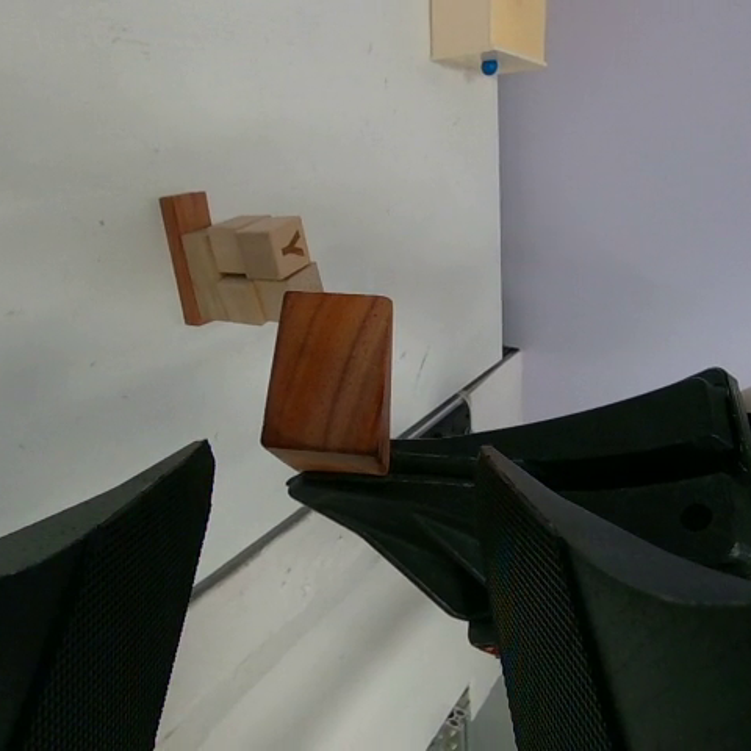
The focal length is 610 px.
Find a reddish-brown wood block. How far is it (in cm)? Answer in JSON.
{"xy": [330, 371], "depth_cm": 15.7}
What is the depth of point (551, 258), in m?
0.881
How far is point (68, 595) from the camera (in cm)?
7.7
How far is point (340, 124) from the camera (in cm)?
54.8
